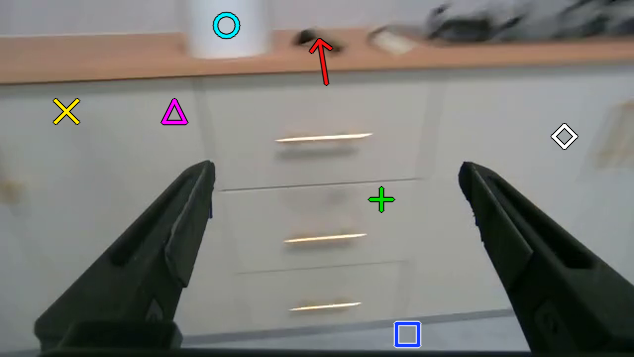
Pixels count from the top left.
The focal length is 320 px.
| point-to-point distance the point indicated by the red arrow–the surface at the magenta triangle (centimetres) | 31 |
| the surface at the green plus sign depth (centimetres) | 72 |
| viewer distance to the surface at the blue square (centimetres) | 93 |
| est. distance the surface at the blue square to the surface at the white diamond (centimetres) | 65 |
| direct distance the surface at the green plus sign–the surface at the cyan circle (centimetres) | 46 |
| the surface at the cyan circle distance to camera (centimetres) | 51 |
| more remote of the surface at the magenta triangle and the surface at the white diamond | surface at the white diamond |
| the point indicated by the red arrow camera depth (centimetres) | 64 |
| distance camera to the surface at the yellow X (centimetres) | 53 |
